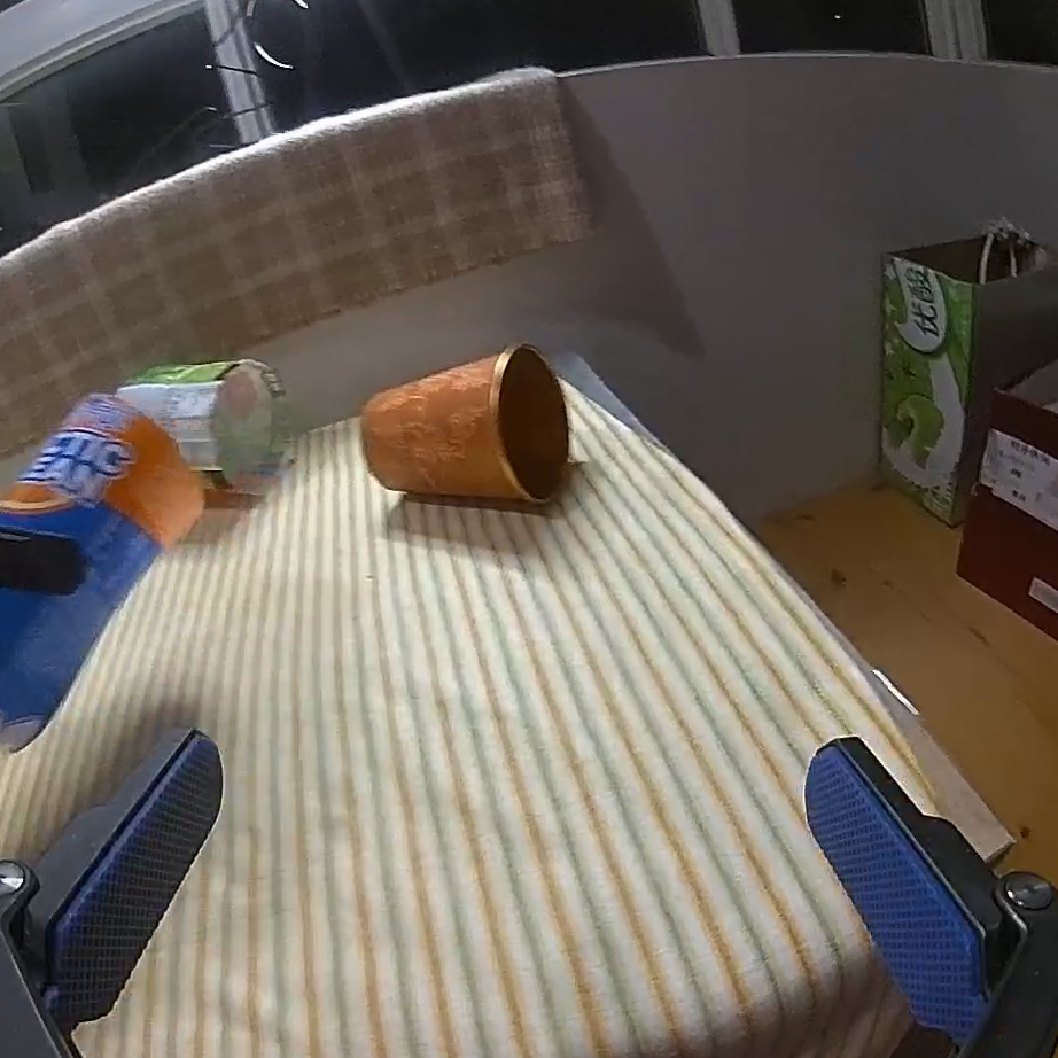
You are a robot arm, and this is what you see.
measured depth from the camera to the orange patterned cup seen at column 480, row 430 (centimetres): 30
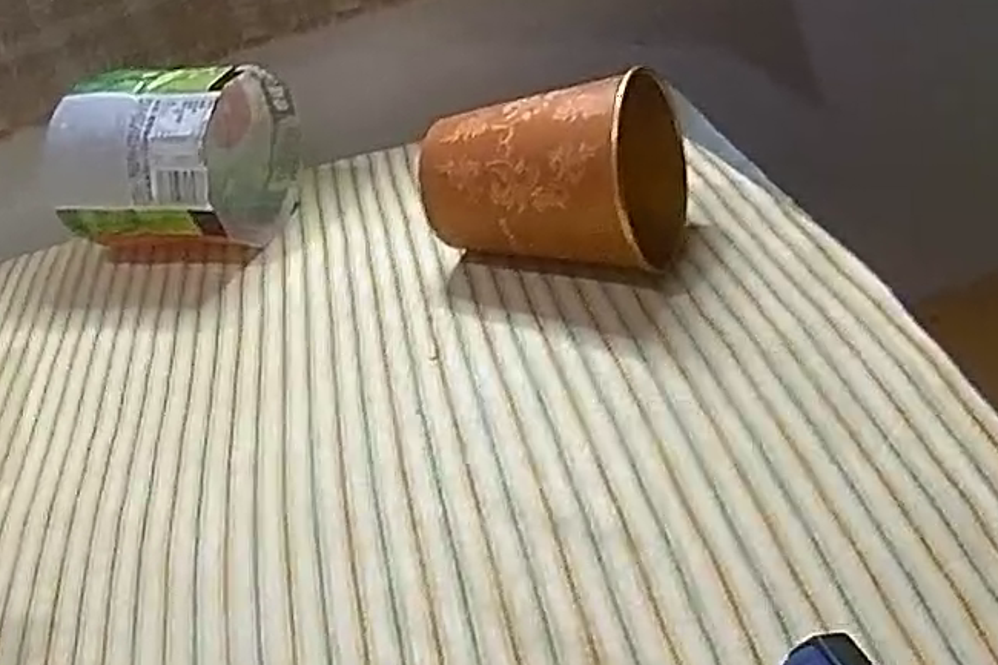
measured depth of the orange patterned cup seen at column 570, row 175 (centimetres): 31
